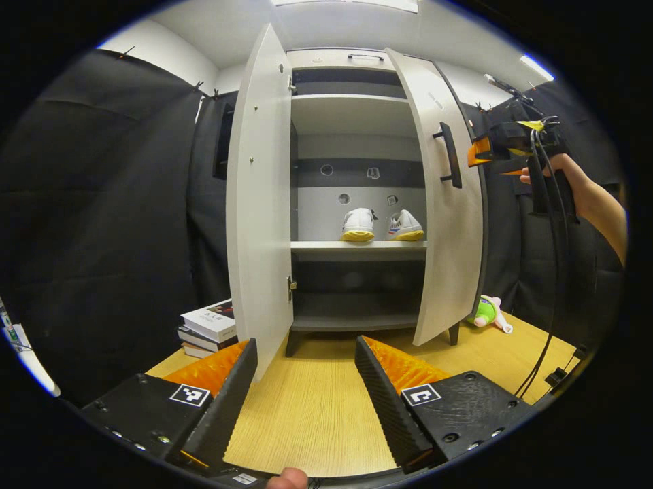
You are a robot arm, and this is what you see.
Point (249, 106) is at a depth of 8.5 inches.
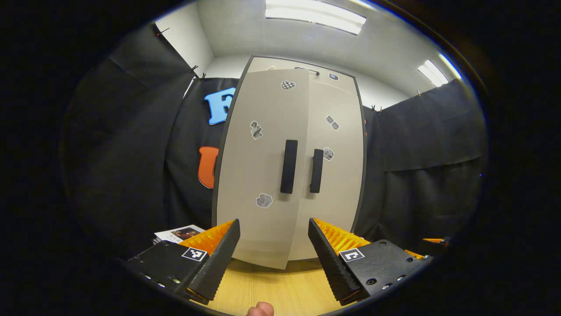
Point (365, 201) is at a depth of 35.8 inches.
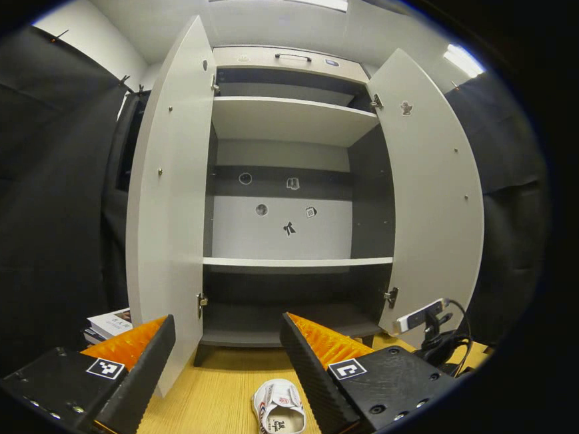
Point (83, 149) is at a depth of 21.4 inches.
